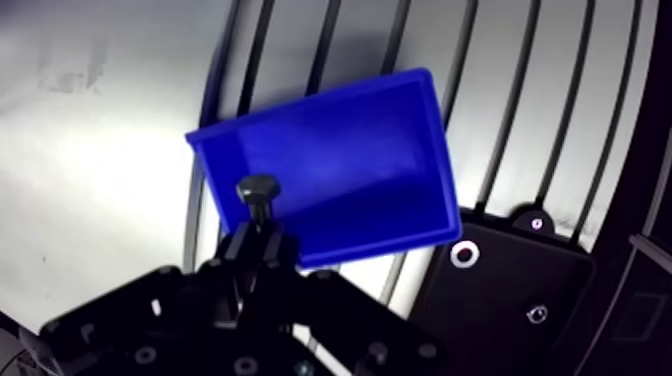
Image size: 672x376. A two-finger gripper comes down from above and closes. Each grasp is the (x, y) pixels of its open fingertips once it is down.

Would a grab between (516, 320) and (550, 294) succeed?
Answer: Yes

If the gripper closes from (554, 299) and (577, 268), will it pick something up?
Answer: No

